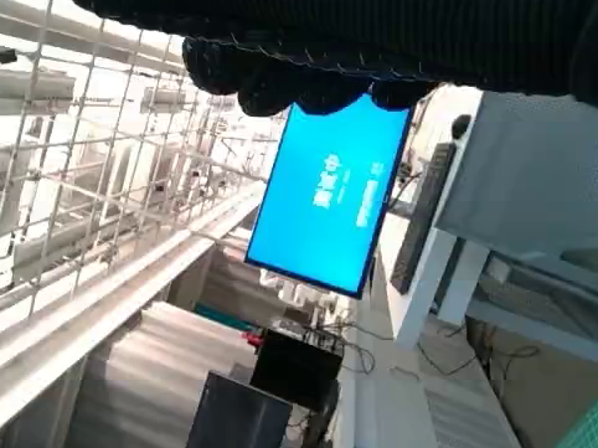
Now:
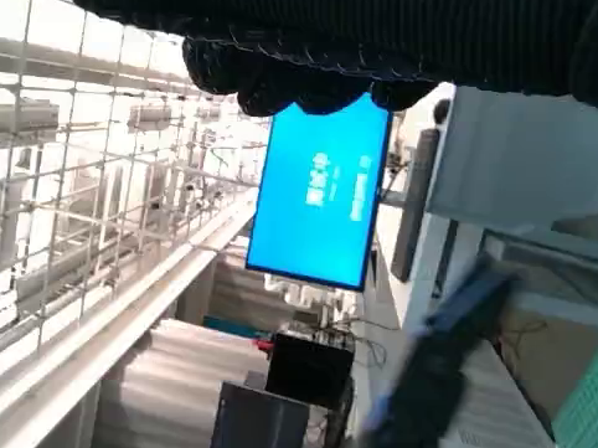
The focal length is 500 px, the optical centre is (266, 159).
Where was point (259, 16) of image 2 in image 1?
on the gripper
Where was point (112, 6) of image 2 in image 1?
on the gripper
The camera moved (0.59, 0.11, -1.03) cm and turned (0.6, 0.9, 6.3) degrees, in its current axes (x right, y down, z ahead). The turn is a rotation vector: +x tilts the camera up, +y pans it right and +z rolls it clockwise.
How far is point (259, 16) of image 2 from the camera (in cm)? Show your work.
In image 1: it moves with the camera, so can't triangulate
Depth ≈ 6.2 cm
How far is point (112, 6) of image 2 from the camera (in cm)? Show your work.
In image 1: it moves with the camera, so can't triangulate
Depth ≈ 6.9 cm
